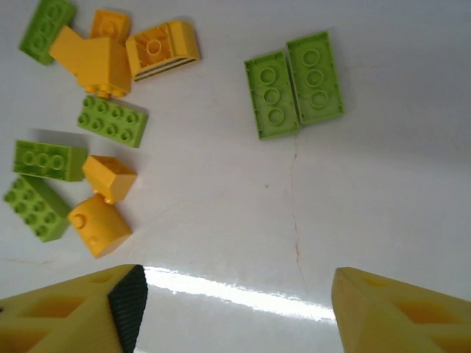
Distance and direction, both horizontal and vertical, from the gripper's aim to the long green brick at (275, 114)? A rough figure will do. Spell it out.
Right three centimetres and up one centimetre.
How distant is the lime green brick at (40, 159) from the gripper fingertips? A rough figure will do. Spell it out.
Twenty-five centimetres.
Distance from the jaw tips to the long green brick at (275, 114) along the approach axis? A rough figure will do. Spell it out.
Fifteen centimetres.
